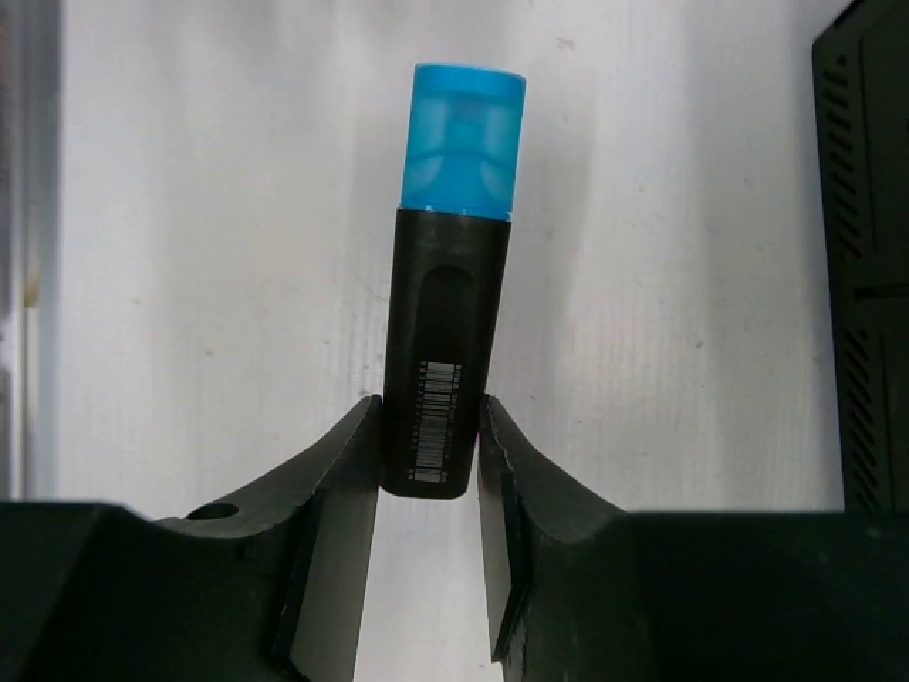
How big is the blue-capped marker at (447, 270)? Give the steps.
Physical size ≈ 10.1 cm
Endpoints: (423, 496), (470, 67)
Size in pixels = √((470 − 423)² + (496 − 67)²) = 432 px
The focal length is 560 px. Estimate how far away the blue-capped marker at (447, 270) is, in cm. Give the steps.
Distance = focal length × physical size ÷ size in pixels = 560 × 10.1 ÷ 432 = 13.1 cm
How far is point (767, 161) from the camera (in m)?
0.185
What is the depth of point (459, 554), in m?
0.206
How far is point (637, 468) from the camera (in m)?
0.195
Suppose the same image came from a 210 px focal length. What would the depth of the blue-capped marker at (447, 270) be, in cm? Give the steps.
Distance = focal length × physical size ÷ size in pixels = 210 × 10.1 ÷ 432 = 4.9 cm
